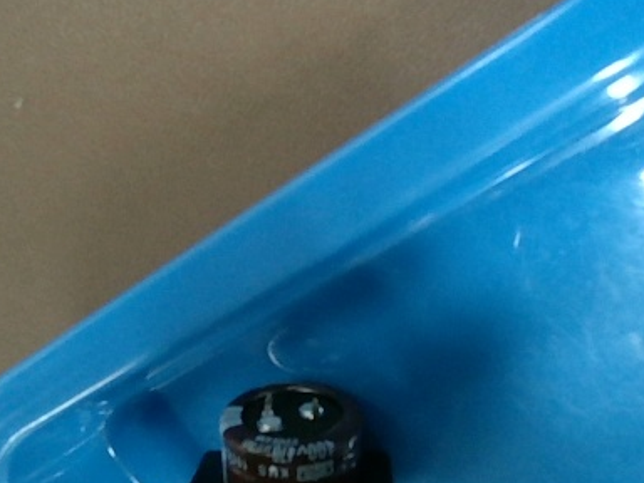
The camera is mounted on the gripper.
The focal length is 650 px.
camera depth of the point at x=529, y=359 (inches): 5
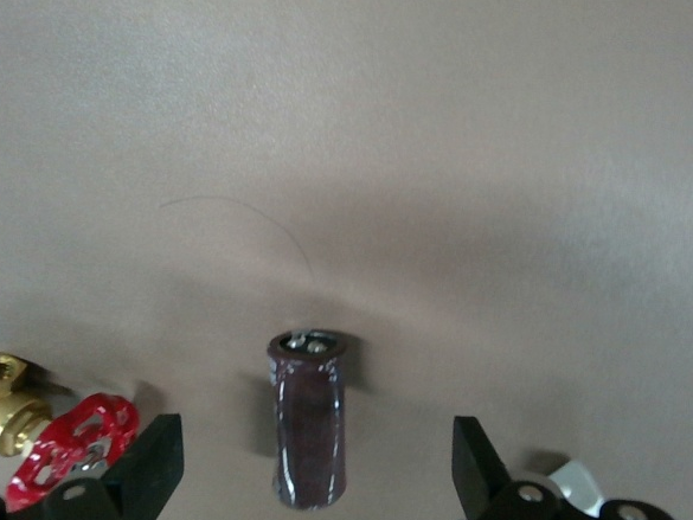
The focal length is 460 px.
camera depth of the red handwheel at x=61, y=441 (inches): 6
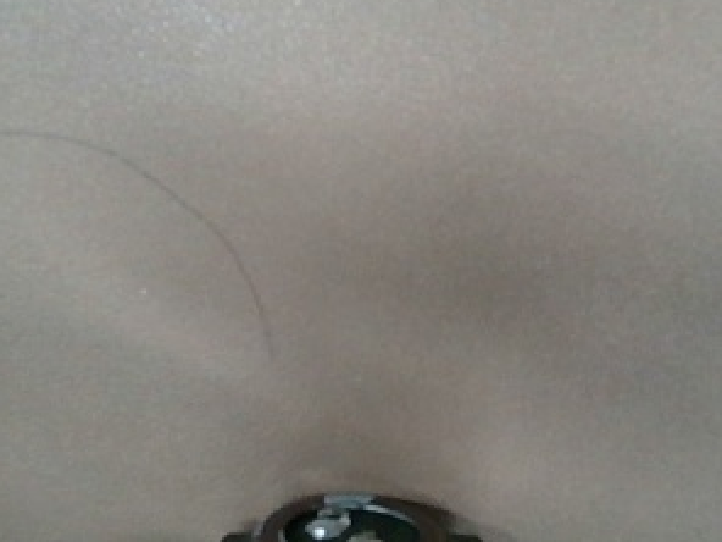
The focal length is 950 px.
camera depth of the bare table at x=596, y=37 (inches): 6
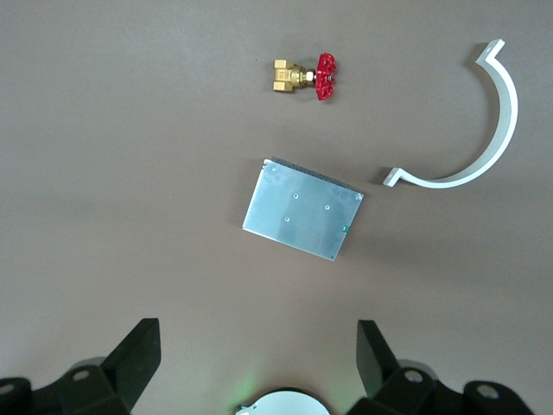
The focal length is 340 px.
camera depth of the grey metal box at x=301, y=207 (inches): 17
